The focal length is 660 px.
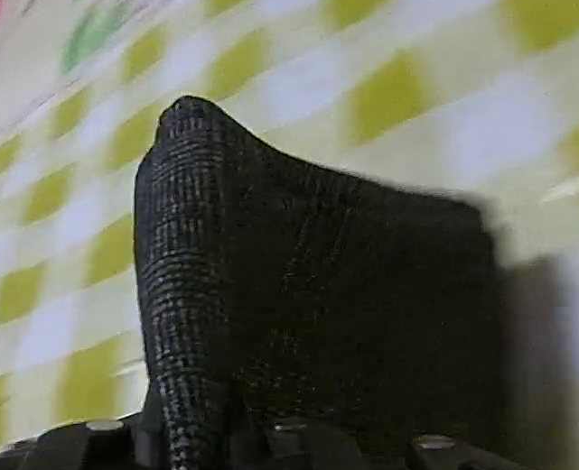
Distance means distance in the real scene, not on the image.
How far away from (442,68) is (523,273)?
0.458ft

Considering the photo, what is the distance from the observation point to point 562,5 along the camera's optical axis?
324mm

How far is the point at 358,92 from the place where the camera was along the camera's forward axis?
0.392m

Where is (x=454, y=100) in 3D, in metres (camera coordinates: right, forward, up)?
(0.087, 0.340, 0.069)

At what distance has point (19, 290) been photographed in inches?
19.97

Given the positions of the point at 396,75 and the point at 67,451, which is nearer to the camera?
the point at 67,451

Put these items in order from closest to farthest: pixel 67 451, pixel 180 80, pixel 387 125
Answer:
pixel 67 451
pixel 387 125
pixel 180 80

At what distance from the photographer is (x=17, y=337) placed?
1.550 feet

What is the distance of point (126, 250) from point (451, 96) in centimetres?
24.1

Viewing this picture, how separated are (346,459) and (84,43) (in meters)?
0.719

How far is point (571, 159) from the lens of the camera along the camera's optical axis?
278mm

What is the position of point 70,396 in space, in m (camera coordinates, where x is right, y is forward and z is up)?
(-0.134, 0.397, -0.102)

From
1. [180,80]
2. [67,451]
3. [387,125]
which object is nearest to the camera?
[67,451]

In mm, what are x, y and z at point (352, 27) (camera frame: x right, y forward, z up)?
(44, 428, 135)

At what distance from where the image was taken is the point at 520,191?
0.947 feet

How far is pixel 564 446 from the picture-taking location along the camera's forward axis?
0.221 m

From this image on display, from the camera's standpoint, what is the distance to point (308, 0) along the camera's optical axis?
477 millimetres

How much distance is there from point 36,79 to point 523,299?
0.669 m

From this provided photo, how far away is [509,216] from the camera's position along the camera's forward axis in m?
0.286

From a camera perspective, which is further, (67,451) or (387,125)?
(387,125)

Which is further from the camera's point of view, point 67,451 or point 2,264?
point 2,264

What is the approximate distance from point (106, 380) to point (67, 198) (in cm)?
21.8

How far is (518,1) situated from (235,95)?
0.212 meters
